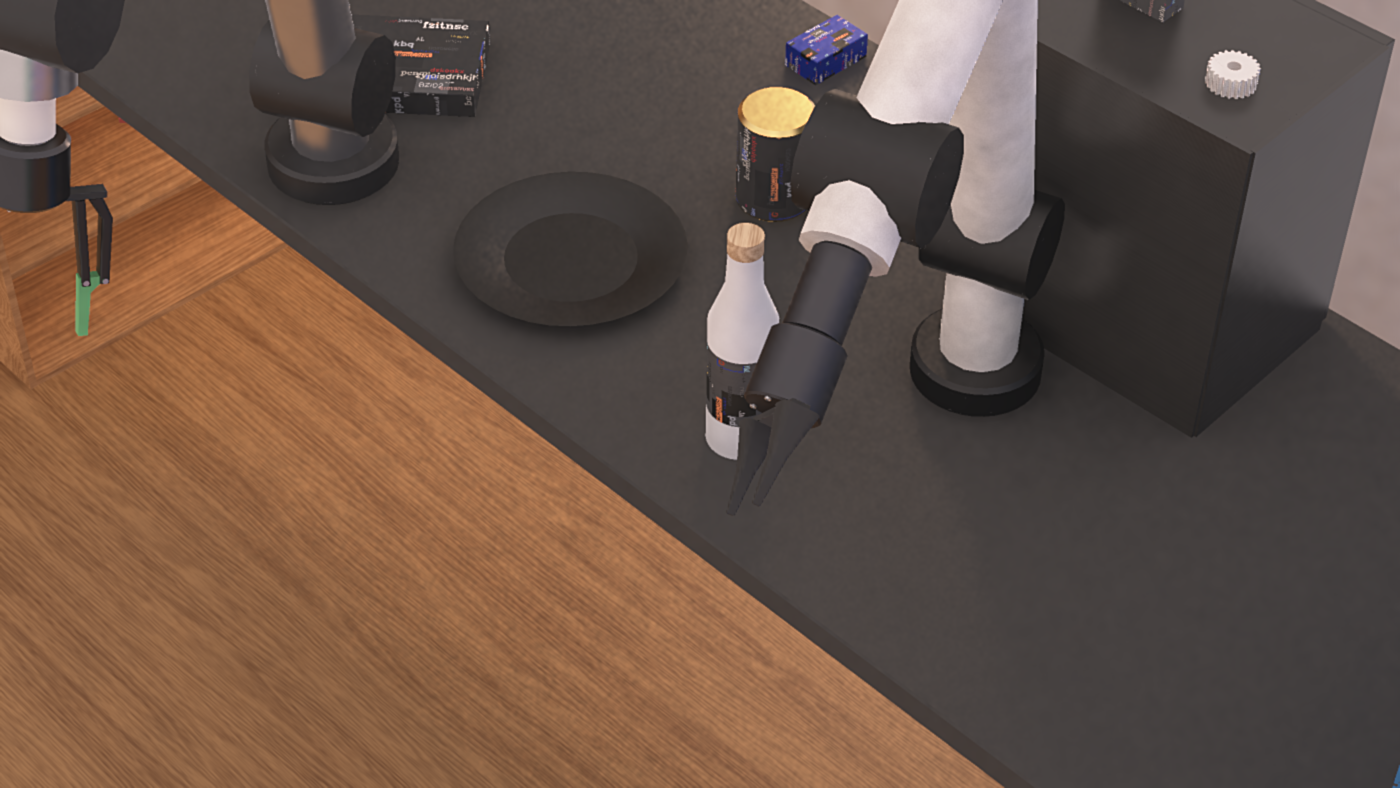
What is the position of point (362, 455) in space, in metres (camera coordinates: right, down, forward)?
(-0.433, 0.079, 3.258)

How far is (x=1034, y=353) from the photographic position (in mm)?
2246

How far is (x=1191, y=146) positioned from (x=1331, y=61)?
0.497 feet

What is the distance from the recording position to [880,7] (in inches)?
124.49

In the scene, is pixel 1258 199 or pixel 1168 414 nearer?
pixel 1258 199

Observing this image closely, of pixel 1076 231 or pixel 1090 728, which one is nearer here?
pixel 1090 728

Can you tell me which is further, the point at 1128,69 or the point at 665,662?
the point at 665,662

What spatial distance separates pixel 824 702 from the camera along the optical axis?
2.978 m

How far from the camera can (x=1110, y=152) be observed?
2.109 metres

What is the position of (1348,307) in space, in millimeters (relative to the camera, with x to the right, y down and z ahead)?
(724, -97, 2836)

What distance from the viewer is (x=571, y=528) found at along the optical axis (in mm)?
3171

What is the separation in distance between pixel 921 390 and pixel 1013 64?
0.406m

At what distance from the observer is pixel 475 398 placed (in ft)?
10.938

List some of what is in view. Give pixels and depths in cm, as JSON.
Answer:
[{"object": "bottle", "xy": [736, 338], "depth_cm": 209.9}, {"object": "can", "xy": [769, 151], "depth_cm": 235.9}]

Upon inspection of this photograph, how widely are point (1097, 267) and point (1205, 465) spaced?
195 mm

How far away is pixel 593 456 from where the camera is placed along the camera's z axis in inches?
86.69

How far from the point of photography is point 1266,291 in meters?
2.171

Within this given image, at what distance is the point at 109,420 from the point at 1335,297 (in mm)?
1553
